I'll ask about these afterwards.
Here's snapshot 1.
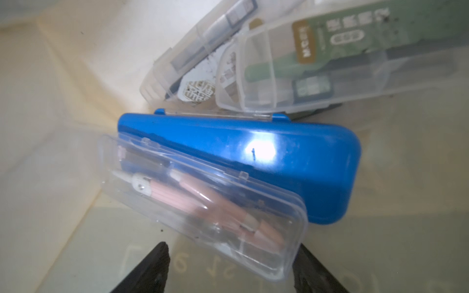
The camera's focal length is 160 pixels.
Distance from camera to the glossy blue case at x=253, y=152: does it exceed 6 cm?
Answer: Yes
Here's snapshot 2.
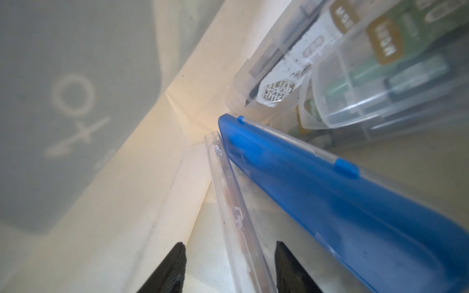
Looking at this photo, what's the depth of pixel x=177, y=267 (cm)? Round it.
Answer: 8
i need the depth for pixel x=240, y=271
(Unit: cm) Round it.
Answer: 10
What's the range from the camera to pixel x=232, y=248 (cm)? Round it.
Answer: 10
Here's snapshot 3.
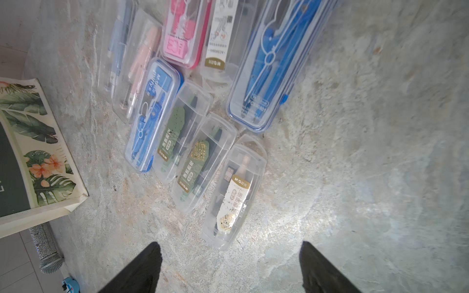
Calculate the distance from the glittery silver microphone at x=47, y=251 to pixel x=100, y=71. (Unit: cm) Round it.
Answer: 59
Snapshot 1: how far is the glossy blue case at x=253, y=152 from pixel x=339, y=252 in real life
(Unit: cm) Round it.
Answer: 9
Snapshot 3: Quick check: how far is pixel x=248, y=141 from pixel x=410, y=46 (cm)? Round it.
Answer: 14
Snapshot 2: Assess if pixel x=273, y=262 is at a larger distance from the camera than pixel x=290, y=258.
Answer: Yes
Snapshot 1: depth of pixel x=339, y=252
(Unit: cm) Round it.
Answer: 11
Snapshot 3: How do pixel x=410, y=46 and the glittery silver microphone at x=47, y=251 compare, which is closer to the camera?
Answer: pixel x=410, y=46
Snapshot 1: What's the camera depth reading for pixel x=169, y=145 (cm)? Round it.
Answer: 12
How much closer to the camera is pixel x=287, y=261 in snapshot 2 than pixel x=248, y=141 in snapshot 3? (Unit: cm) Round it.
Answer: 11
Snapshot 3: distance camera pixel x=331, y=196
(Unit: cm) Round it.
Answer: 16
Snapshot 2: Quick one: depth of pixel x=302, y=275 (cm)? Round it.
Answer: 7
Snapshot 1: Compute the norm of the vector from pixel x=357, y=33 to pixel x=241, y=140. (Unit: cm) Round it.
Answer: 8
